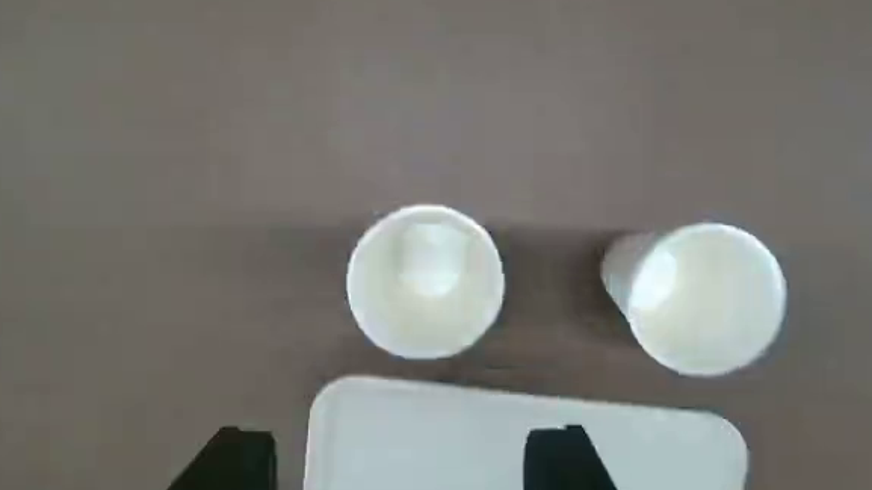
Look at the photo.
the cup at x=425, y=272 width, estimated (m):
0.08
